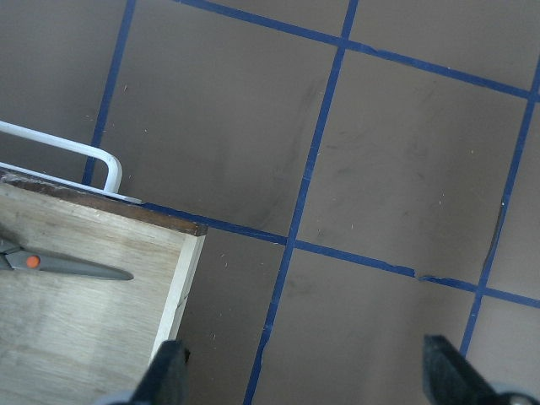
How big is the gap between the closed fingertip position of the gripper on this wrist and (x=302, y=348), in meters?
0.327

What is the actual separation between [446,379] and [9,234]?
13.65 inches

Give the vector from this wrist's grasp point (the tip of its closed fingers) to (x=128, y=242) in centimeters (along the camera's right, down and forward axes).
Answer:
(-13.5, -2.5, 17.7)

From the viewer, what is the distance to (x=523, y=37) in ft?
1.499

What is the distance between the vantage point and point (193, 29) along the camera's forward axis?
441 millimetres

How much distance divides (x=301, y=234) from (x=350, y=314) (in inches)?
4.41

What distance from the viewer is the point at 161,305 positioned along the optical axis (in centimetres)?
33.6

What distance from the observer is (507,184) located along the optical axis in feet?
1.527

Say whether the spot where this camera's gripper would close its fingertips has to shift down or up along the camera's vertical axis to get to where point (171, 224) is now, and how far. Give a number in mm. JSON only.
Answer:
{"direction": "up", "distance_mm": 44}

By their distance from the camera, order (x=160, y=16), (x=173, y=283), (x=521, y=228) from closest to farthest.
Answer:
(x=173, y=283)
(x=160, y=16)
(x=521, y=228)

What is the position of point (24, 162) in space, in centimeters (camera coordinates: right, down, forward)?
(-27.8, -4.7, 44.1)

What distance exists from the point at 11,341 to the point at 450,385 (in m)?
0.346

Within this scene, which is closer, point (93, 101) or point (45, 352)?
point (45, 352)

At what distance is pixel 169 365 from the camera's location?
0.125 metres

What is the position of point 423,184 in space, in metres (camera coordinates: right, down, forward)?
(0.179, -0.023, 0.461)

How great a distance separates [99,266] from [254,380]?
9.49 inches

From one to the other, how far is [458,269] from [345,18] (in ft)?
1.058

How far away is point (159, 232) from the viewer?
0.338m

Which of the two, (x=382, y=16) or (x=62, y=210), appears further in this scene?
(x=382, y=16)

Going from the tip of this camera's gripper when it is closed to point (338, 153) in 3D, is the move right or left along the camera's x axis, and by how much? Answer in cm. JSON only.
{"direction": "right", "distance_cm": 6.6}

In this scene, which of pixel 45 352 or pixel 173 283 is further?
pixel 45 352

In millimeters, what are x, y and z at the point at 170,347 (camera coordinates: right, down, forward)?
(-35, 50, 137)

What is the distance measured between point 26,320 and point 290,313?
267 mm

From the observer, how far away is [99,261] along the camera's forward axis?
334mm

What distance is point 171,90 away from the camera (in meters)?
0.443

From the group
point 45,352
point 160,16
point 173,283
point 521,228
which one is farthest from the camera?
point 521,228

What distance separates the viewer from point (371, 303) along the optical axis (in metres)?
0.466
